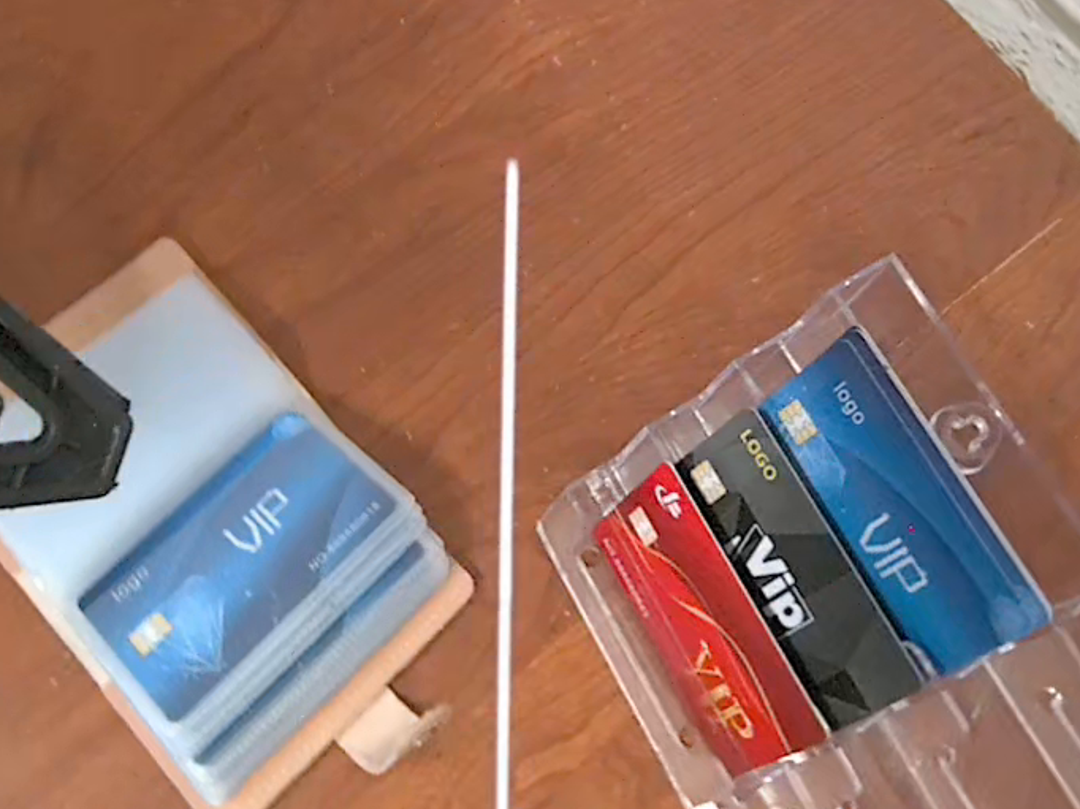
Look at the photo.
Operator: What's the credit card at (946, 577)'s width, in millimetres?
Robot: It's about 36mm across.
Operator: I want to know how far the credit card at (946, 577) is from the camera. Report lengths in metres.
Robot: 0.294m.
